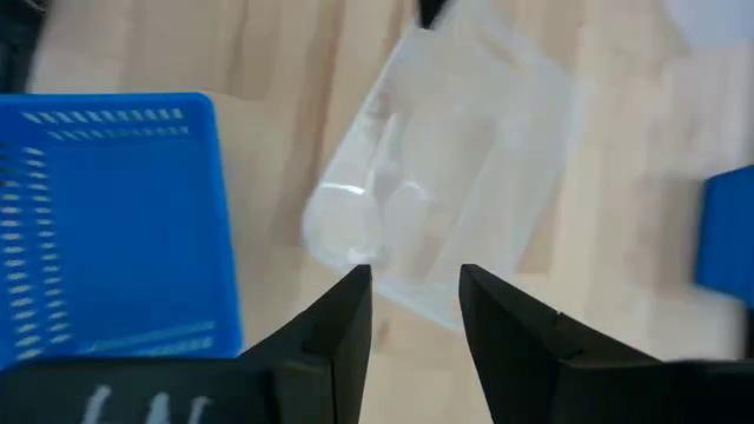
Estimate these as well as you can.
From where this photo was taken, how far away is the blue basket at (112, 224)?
248 millimetres.
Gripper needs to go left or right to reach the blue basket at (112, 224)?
Left.
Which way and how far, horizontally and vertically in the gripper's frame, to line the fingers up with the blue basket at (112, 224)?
Left by 185 millimetres; down by 38 millimetres.
